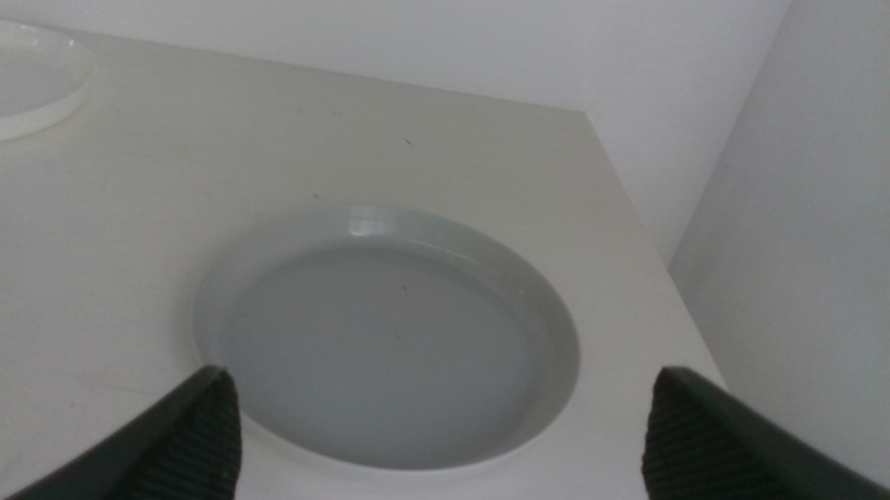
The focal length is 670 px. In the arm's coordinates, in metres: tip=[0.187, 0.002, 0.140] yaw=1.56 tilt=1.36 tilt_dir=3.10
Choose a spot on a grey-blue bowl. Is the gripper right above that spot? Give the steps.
Grey-blue bowl: pixel (381, 335)
Spot straight below the gripper: below the image
Gap right in the image ≈ -0.002 m
Gap up in the image ≈ 0.176 m
Image right, in the arm's axes = (cos(yaw), sin(yaw)) = (cos(1.56), sin(1.56)) = (0.011, 1.000)
Image up, in the arm's axes = (-sin(yaw), cos(yaw)) = (-1.000, 0.011)
Move = gap right × image right + gap up × image up = -0.002 × (0.011, 1.000) + 0.176 × (-1.000, 0.011) = (-0.176, 0.000) m
Goal = tip + move = (0.187, 0.002) + (-0.176, 0.000) = (0.011, 0.002) m
Length of the move = √((-0.176)² + 0.000²) = 0.176 m
Lined up (within 0.02 m)? 0.176 ≥ 0.02, so no
